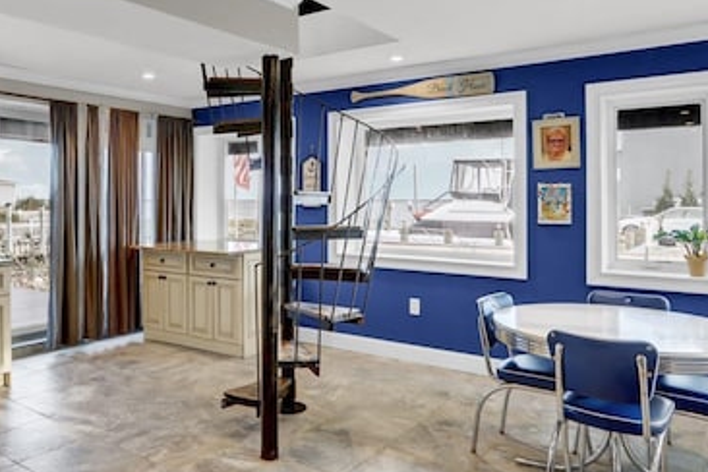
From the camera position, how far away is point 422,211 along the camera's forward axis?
5.22 meters

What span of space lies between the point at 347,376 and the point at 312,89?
2.47 meters

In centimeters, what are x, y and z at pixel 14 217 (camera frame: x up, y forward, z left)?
(15, 493, 295)

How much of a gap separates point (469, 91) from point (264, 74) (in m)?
2.08

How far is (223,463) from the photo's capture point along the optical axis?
3032 mm

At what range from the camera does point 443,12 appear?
135 inches

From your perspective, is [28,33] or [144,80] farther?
[144,80]

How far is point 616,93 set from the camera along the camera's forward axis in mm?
4248

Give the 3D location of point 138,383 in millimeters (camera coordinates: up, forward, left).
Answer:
(-1020, 4144, 1500)

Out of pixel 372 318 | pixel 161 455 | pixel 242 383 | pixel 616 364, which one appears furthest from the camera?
pixel 372 318

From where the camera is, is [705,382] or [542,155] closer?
[705,382]

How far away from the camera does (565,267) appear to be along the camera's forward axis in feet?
14.7

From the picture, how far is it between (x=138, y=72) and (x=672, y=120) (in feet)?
12.7

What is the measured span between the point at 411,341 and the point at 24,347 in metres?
3.23

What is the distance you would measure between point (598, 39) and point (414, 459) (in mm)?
2887

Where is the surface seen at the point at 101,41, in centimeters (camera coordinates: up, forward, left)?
(128, 371, 166)

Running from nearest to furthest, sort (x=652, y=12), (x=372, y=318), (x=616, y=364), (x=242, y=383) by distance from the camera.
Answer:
(x=616, y=364)
(x=652, y=12)
(x=242, y=383)
(x=372, y=318)

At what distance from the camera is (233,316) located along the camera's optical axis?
495cm

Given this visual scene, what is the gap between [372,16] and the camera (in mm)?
3407

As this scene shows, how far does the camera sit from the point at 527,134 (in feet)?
14.9

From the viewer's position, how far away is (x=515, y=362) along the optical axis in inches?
130

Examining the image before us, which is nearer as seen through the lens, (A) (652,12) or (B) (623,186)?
(A) (652,12)

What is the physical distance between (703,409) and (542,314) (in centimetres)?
74
